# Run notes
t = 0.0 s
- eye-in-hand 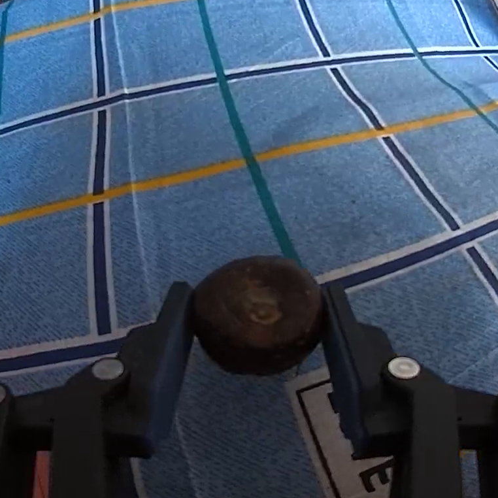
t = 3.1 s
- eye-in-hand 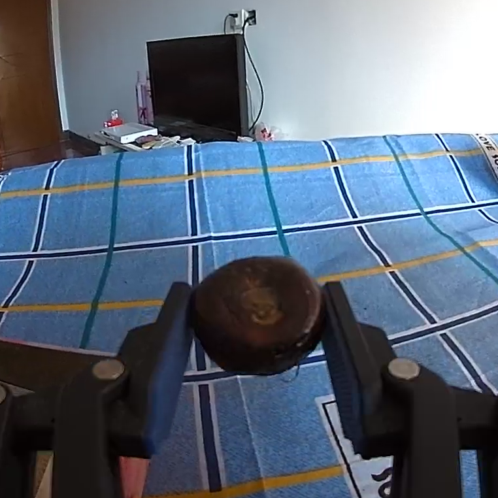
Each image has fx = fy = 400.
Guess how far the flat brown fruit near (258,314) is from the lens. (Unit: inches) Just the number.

4.0

